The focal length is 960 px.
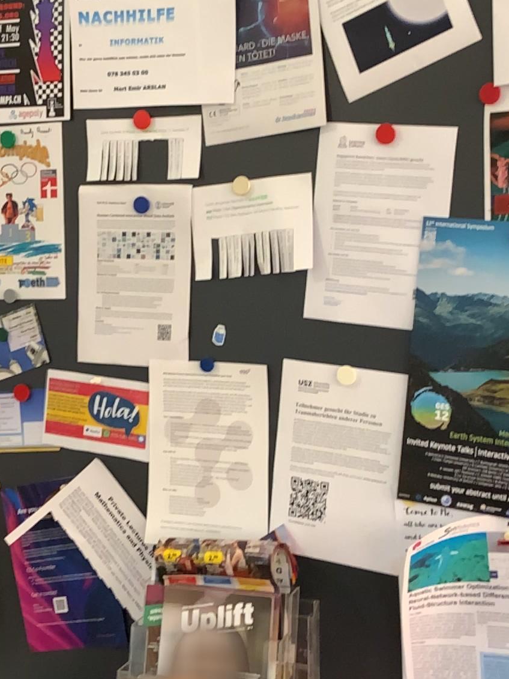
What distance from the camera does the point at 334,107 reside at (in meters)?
1.41

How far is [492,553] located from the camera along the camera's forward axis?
135 cm

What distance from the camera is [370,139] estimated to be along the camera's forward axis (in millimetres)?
1390

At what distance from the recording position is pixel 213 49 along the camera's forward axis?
4.88 feet

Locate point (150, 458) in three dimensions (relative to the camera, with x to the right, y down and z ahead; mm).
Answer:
(-169, 193, 1586)

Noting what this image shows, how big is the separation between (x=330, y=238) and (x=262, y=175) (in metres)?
0.15

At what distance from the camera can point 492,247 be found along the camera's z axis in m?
1.33

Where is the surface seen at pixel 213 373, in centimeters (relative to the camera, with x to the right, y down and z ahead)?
(-6, 5, 153)

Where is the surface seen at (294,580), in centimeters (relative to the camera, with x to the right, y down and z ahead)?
(6, 37, 150)

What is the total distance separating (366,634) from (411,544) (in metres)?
0.17

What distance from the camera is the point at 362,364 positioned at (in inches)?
56.2

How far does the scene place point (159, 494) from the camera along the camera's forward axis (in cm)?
158

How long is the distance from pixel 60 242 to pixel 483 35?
2.52ft

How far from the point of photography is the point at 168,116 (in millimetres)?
1527

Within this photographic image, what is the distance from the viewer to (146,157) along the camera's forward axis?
1.55 m
